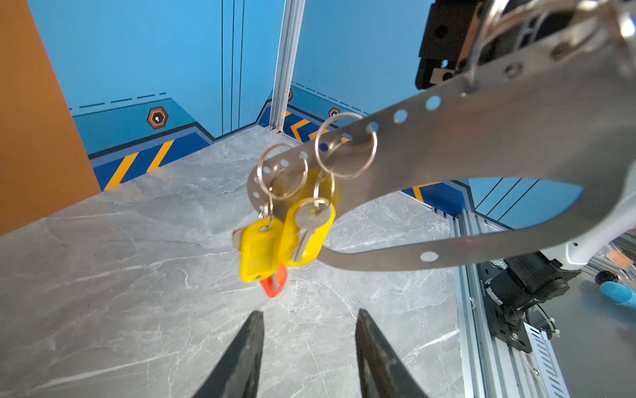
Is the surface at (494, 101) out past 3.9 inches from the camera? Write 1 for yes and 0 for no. 0
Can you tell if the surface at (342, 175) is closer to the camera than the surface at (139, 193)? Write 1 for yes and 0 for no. 1
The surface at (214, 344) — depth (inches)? 11.8
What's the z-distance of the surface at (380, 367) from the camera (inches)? 2.6
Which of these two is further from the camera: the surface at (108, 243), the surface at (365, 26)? surface at (365, 26)
